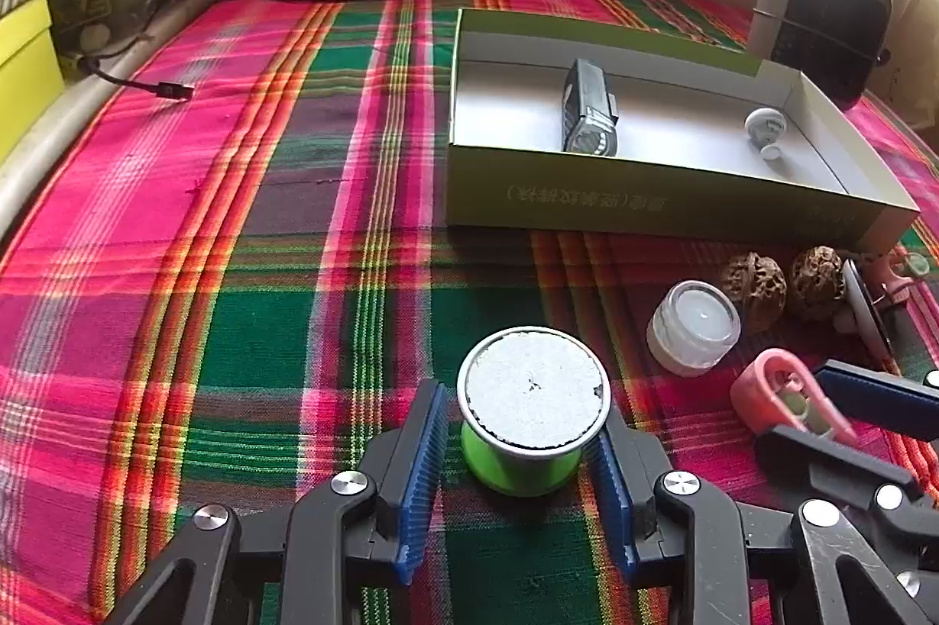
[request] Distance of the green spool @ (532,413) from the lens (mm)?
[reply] 96 mm.
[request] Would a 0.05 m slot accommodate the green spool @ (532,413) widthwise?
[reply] Yes.
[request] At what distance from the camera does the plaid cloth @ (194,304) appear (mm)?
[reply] 135 mm.
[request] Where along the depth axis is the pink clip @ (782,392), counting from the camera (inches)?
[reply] 5.0 in.
